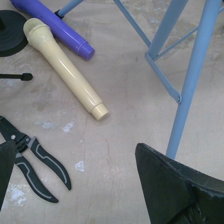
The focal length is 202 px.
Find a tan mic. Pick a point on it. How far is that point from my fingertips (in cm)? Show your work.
Where the fingertips would meet: pixel (75, 146), depth: about 14.8 cm
Tan mic: pixel (67, 70), depth: about 35.7 cm
Forward = object depth - fingertip depth = 35.7 - 14.8 = 20.9 cm
Right of the fingertips: about -2.5 cm
Down from the fingertips: about -10.0 cm
Distance = sqrt(forward^2 + right^2 + down^2) = sqrt(20.9^2 + (-2.5)^2 + (-10.0)^2) = 23.3 cm
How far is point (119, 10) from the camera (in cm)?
44.3
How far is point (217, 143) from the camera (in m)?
0.347
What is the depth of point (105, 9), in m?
0.445
